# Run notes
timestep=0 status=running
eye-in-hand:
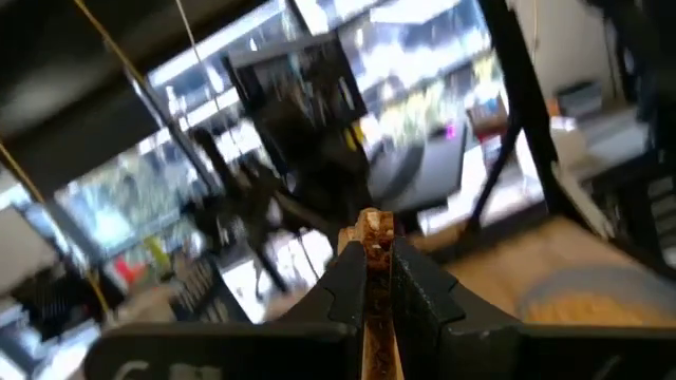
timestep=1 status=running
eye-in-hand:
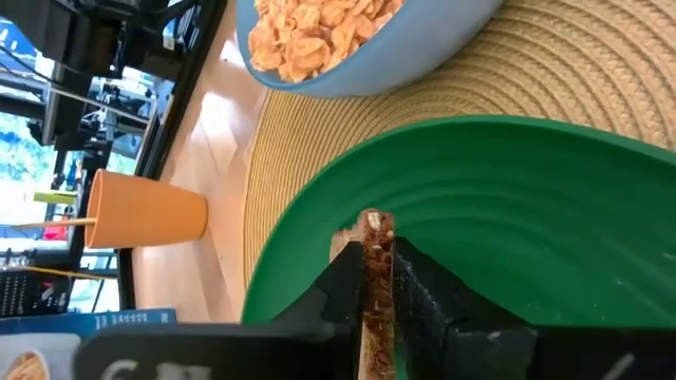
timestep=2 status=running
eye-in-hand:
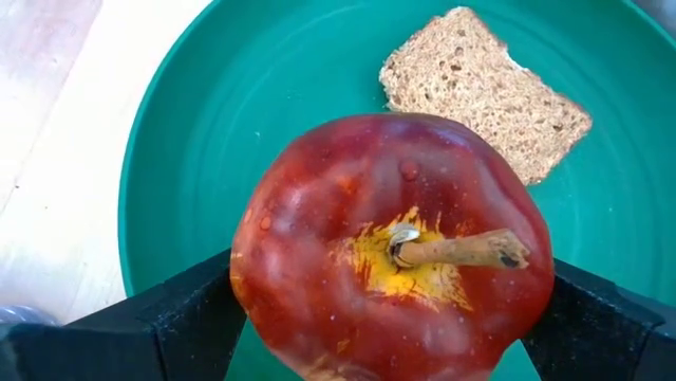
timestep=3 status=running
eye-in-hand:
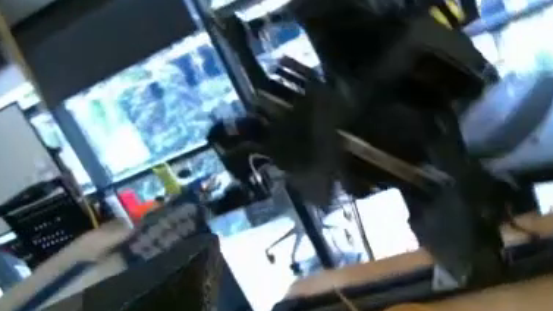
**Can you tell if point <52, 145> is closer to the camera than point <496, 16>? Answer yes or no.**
no

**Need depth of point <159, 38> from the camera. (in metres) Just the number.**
3.355

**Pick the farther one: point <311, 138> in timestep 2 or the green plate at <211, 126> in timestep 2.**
green plate at <211, 126> in timestep 2

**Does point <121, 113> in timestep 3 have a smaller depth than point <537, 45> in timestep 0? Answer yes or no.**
no

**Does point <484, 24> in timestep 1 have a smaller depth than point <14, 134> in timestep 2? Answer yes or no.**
yes

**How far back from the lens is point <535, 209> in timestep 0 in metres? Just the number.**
0.735

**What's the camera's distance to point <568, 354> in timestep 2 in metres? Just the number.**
0.074

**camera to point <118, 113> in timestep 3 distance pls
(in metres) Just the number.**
3.577

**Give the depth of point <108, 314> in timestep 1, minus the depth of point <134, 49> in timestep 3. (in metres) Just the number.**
-3.038

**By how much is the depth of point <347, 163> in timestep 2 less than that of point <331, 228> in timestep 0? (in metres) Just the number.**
0.292

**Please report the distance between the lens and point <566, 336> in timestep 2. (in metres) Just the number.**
0.075

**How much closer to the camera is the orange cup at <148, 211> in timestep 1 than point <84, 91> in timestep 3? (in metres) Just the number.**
3.248

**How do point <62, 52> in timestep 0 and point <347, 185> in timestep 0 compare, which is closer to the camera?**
point <347, 185> in timestep 0

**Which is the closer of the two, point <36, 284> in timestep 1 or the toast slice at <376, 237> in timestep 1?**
toast slice at <376, 237> in timestep 1

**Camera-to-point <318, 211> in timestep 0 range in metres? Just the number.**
0.369

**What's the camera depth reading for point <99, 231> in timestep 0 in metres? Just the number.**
3.173

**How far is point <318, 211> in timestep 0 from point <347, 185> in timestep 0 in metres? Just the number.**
0.044

